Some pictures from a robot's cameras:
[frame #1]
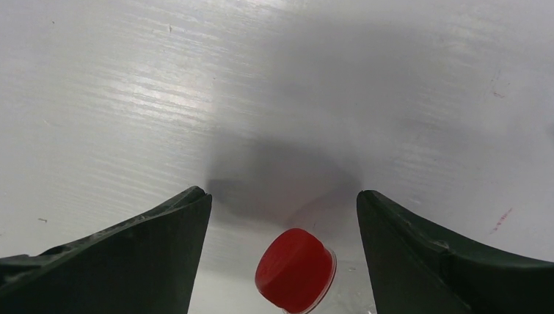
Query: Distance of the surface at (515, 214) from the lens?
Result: Somewhere near 6.1 inches.
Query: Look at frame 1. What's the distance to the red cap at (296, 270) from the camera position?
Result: 5.3 inches from the camera.
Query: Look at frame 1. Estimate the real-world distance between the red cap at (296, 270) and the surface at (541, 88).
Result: The distance is about 5.2 inches.
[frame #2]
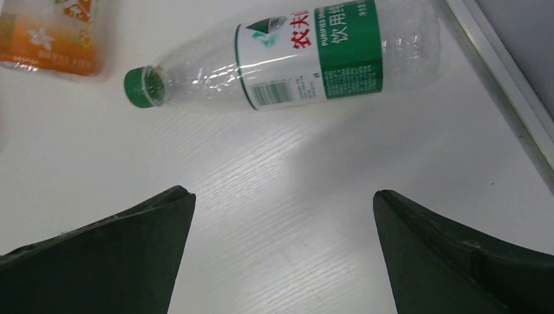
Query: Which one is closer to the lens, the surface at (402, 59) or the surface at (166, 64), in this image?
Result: The surface at (402, 59) is closer.
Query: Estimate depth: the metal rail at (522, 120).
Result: 9.1 inches, roughly.
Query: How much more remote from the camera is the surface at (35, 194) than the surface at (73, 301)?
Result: Close to 10.2 inches.
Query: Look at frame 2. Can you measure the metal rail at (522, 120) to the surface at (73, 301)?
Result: I get 11.3 inches.
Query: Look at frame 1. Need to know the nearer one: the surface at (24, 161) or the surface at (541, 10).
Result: The surface at (541, 10).
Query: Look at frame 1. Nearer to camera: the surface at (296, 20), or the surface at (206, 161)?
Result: The closer one is the surface at (296, 20).
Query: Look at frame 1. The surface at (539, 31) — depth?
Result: I'd say 4.9 inches.
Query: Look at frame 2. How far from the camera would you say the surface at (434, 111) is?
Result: The surface at (434, 111) sits about 9.5 inches away.
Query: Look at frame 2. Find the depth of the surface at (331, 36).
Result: Close to 7.5 inches.
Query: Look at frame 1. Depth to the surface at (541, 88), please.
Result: 5.2 inches.
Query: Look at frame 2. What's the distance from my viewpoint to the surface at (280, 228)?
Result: Roughly 10.8 inches from the viewpoint.
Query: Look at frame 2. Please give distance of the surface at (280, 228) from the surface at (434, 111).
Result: Close to 6.2 inches.
